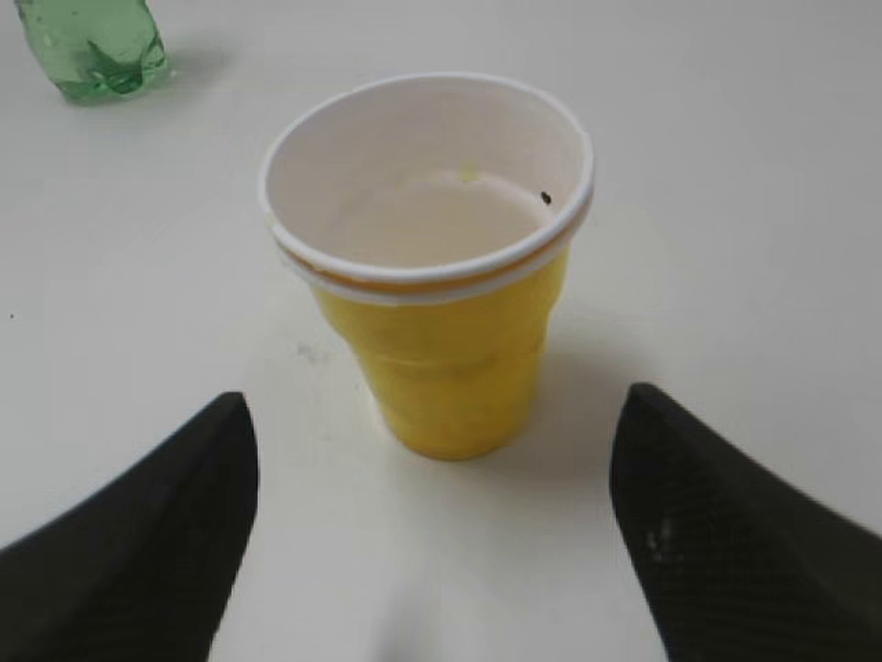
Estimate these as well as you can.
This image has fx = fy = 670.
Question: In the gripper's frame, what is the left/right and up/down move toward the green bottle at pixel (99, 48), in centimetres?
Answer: 15.3 cm left, 5.1 cm up

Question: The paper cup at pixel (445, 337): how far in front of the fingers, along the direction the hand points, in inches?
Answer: about 0.8 in

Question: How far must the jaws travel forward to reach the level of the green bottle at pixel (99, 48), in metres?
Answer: about 0.246 m

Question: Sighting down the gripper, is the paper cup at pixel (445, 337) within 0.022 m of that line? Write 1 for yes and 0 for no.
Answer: 1

